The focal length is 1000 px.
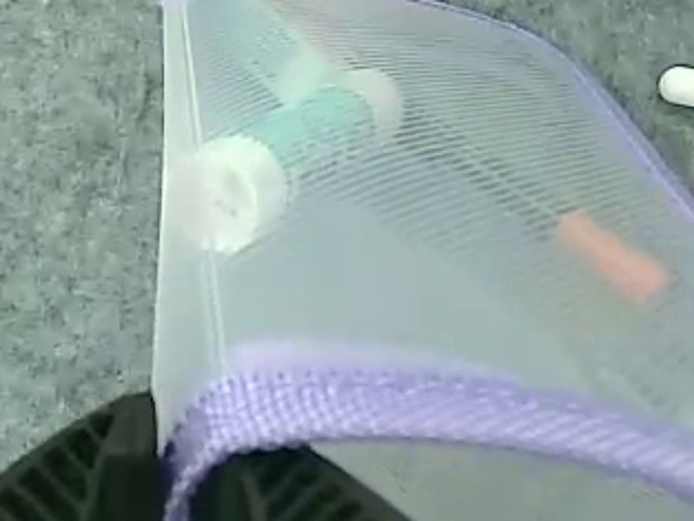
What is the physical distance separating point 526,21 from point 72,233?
15.5 cm

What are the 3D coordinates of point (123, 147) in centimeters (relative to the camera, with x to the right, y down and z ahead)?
(-6.5, -3.3, 28.7)

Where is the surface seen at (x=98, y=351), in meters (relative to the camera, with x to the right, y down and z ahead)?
(-0.071, 0.026, 0.282)

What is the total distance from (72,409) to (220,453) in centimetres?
17.3

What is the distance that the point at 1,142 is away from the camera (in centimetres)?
27.8

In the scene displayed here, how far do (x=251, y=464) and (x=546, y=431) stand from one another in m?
0.039

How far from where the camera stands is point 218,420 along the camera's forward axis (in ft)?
0.390

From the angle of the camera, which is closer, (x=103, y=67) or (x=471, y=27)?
(x=103, y=67)

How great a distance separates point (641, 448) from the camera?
0.137 metres

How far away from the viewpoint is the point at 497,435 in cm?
12.8

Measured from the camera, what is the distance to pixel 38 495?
0.350ft

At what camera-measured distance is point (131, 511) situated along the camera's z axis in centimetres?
11.7

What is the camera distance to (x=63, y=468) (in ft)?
0.369

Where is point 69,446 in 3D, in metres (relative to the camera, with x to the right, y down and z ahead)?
(-0.033, 0.022, 0.116)

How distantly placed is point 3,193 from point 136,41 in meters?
0.059

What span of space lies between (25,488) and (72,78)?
19.9cm

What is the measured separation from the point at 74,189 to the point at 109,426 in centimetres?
17.2

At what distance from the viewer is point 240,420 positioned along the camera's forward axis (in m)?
0.119

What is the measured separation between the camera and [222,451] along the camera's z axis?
11.8 centimetres
